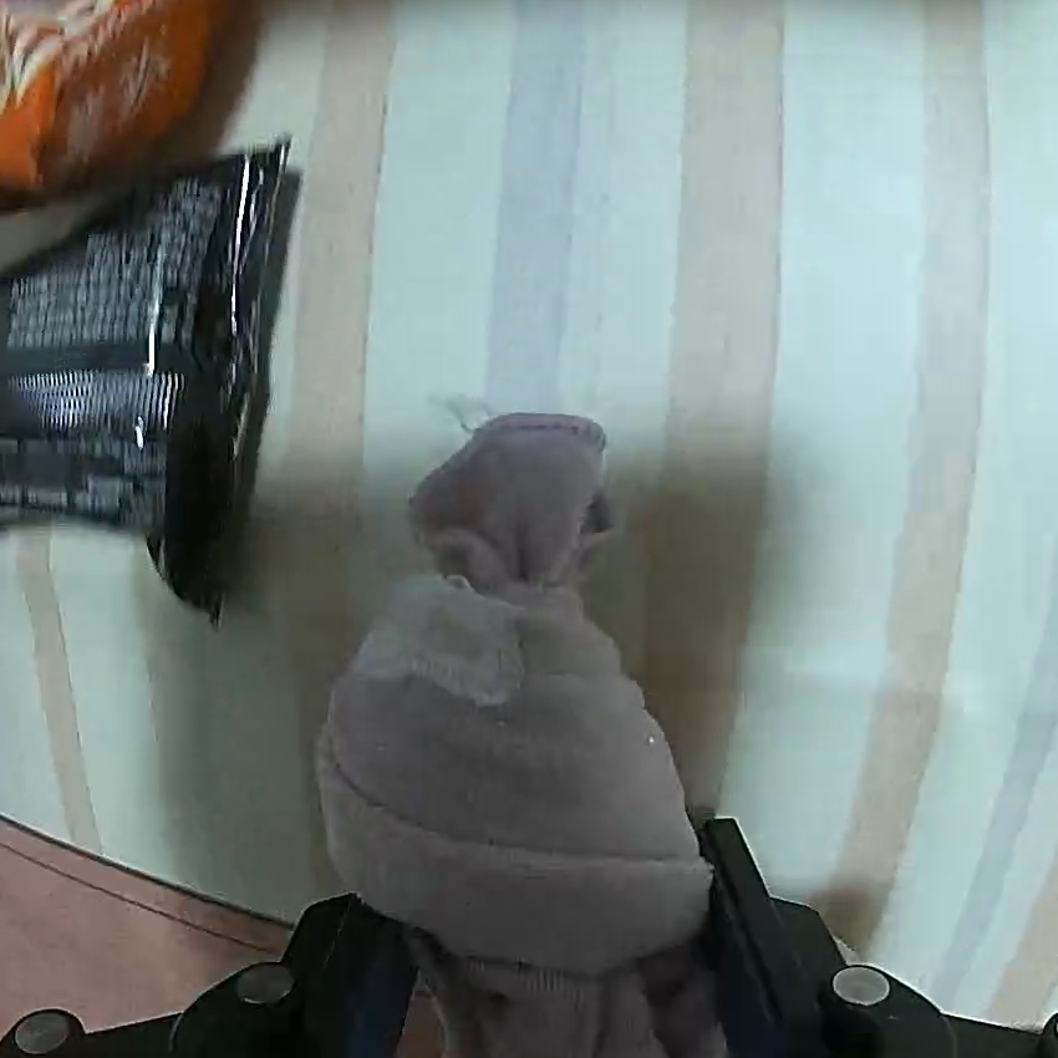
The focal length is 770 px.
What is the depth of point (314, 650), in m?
0.125
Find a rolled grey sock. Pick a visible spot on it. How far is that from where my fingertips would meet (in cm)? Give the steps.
Where the fingertips would meet: at (560, 851), depth ~ 12.9 cm
Rolled grey sock: at (514, 768), depth ~ 9.0 cm
Ahead = object depth - fingertip depth = 9.0 - 12.9 = -3.9 cm
Right of the fingertips ~ -0.6 cm
Down from the fingertips ~ -2.1 cm
Distance = sqrt(ahead**2 + right**2 + down**2) = sqrt((-3.9)**2 + (-0.6)**2 + (-2.1)**2) = 4.5 cm
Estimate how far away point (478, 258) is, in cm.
9.9
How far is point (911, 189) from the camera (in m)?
0.085
